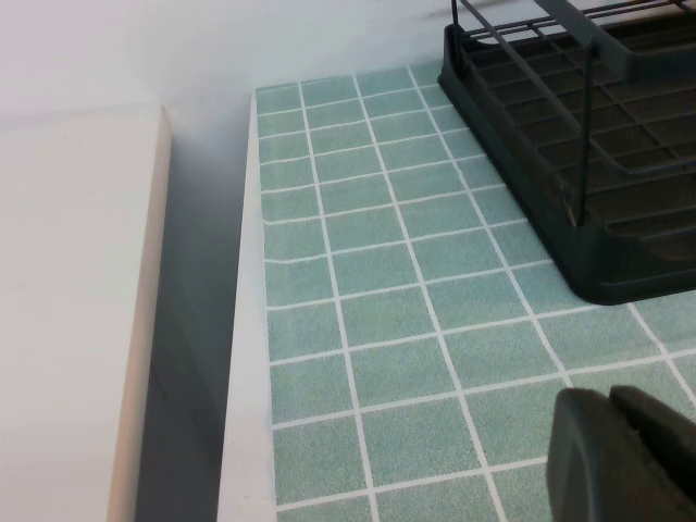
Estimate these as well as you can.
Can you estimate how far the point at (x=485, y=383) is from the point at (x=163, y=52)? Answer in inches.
Close to 16.9 inches.
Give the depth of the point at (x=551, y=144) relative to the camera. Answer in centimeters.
Maybe 44.5 centimeters.
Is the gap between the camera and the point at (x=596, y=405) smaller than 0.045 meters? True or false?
False.
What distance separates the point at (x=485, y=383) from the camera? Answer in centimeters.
31.6 centimeters, roughly.
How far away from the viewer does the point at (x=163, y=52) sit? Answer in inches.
It's roughly 23.0 inches from the lens.
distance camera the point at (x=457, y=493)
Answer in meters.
Somewhere near 0.273 meters.
